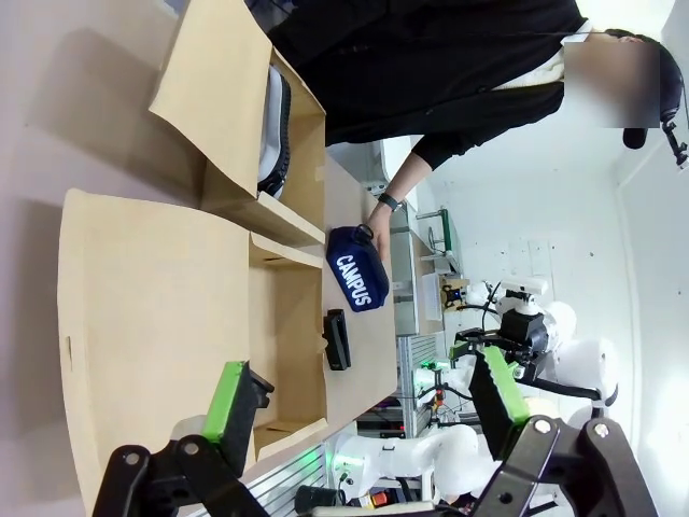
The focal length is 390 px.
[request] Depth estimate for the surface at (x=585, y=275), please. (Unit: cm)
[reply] about 312.2 centimetres
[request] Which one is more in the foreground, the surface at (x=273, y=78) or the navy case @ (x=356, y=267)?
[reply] the surface at (x=273, y=78)
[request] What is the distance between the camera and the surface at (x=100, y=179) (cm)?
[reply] about 32.2 centimetres
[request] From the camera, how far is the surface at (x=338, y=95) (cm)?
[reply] about 73.2 centimetres
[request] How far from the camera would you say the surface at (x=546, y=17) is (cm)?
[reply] about 55.7 centimetres
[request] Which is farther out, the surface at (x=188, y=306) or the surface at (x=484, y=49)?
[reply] the surface at (x=484, y=49)
